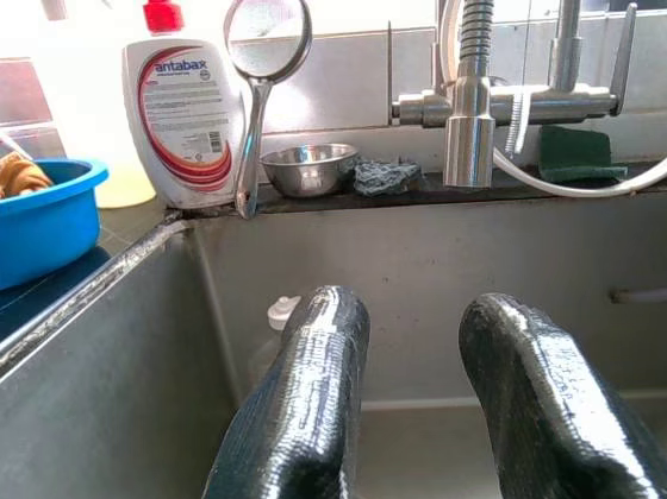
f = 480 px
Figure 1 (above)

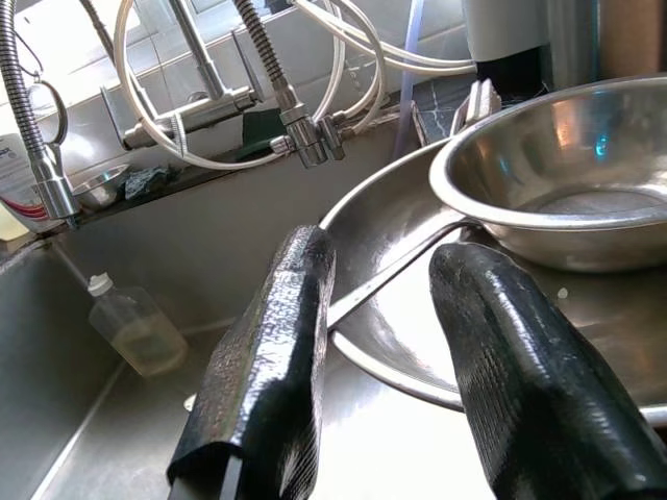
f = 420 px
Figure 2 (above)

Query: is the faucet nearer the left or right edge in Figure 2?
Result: Left.
